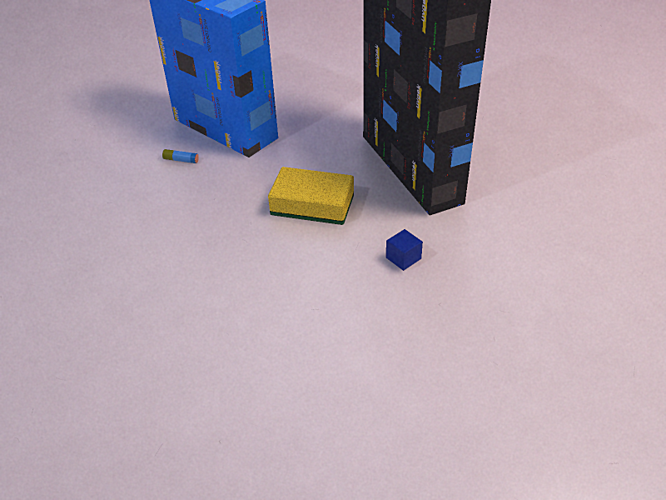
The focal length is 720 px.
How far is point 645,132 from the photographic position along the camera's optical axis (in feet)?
3.427

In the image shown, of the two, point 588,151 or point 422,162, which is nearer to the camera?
point 422,162

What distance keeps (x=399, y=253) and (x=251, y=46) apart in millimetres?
338

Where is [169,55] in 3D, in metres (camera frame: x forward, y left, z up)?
(1.013, 0.232, 0.275)

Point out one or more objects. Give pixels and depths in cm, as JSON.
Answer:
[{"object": "sponge", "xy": [311, 195], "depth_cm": 90.6}, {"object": "block", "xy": [404, 249], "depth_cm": 83.4}, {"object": "box", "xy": [219, 69], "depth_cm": 95.3}, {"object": "battery", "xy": [180, 156], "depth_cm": 101.2}]

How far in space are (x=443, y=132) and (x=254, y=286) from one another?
28.6 centimetres

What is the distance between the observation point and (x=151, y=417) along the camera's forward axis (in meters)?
0.711

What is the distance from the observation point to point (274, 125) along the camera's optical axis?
1.037 metres

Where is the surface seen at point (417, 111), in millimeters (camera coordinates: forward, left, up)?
(863, -102, 167)

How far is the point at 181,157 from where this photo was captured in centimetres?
101.2

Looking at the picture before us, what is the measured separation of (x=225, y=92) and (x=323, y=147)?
6.35 inches

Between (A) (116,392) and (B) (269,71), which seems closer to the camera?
(A) (116,392)

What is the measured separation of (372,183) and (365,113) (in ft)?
0.374

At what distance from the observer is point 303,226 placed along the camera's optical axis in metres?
0.914

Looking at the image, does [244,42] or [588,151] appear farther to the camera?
[588,151]

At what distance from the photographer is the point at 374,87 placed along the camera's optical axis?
0.962 m

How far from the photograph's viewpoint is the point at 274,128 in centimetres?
104.0

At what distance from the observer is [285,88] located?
3.806 feet
